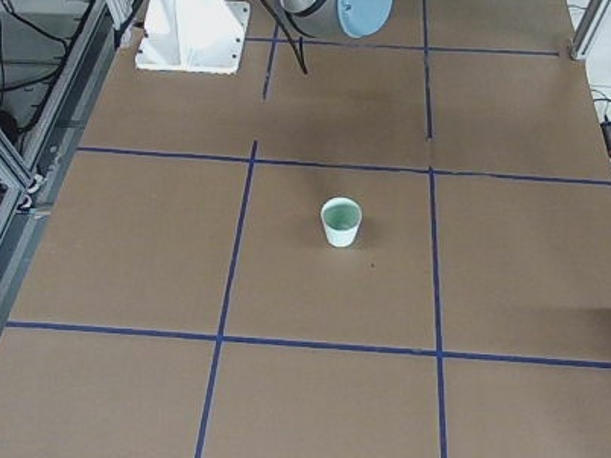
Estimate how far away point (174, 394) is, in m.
0.97
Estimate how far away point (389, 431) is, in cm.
93.4
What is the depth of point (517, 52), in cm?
145.7
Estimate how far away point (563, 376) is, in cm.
98.4
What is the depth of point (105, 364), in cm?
99.8
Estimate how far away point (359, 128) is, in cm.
131.0
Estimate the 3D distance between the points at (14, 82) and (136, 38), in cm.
124.3
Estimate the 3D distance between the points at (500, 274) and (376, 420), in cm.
37.3
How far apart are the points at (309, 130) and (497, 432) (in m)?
0.73
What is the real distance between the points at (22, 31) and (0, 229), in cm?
104.9
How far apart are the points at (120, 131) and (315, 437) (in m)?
0.80
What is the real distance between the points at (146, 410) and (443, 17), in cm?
119.9
